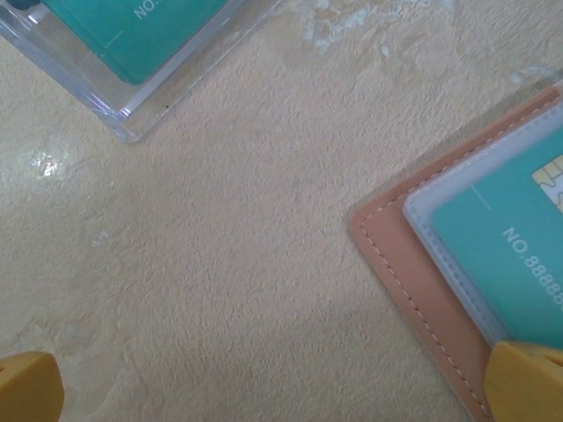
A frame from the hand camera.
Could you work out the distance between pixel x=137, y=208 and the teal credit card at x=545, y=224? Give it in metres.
about 0.103 m

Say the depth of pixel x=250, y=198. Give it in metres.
about 0.117 m

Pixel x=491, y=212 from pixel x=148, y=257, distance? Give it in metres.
about 0.088 m

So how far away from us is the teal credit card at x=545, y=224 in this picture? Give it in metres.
about 0.095 m

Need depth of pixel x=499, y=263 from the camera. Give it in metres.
about 0.095 m

